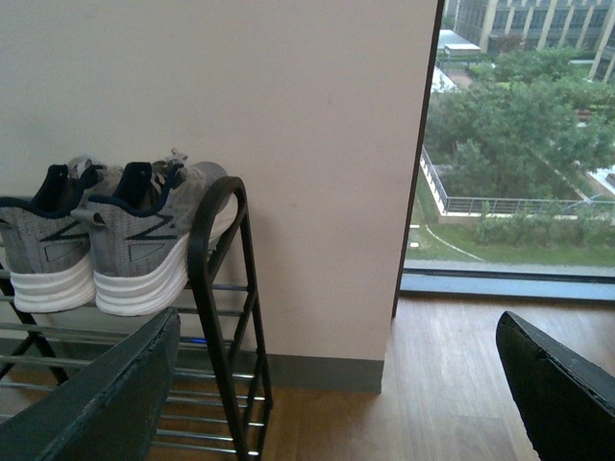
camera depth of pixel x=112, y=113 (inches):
20
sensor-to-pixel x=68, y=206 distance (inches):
14
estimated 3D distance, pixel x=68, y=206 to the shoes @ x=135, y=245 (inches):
3
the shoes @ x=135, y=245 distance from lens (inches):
14
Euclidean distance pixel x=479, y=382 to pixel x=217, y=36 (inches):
34
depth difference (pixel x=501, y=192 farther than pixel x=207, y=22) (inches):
21
